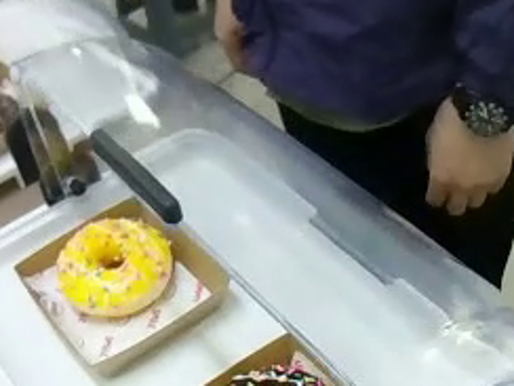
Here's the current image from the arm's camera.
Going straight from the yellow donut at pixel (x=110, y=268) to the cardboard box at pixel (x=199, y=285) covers 7.7 cm.
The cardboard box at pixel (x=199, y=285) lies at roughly 61.9 cm from the camera.
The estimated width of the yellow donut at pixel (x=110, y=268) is 9.3 cm.
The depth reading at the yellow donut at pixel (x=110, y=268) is 62.9 cm.
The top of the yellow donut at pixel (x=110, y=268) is 4.0 cm above the table.
